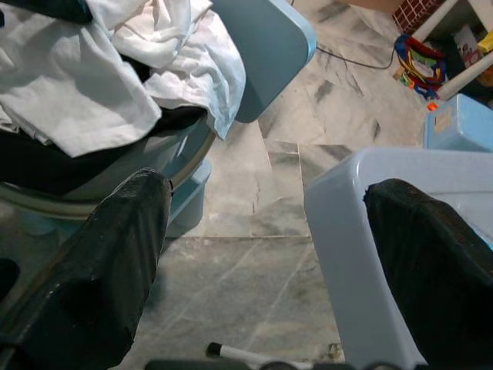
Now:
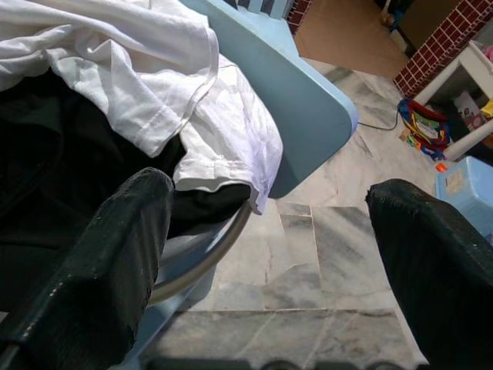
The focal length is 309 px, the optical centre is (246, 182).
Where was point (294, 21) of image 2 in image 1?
out of view
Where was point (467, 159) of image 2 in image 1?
[458, 96]
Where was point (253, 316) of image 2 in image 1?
[241, 242]
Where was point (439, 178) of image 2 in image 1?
[429, 117]
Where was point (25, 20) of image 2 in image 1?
out of view
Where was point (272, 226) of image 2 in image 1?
[260, 163]
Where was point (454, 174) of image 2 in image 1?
[444, 112]
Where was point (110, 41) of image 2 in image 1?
out of view
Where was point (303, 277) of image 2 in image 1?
[289, 208]
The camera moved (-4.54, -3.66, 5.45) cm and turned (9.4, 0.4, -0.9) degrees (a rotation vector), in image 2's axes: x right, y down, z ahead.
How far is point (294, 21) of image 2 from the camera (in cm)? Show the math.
Same point in image 1: out of view, so can't triangulate
Estimated depth ≈ 132.1 cm
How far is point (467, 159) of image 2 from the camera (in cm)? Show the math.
Same point in image 1: (458, 96)
Lens distortion: small
Without the rotation = (458, 96) rotated by (-9.4, -0.4, 0.9) degrees = (449, 152)
Parallax in x = 449 − 467 = -18 px
Pixels from centre = 449 − 246 = 203 px
Depth = (focal length × move right − pixels from centre × move ahead) / parallax = (309 × (-4.54) − 203 × 5.45) / (-18) = (-1402.86 − 1106.35) / (-18) = -2509.21 / (-18) = 139.4 cm
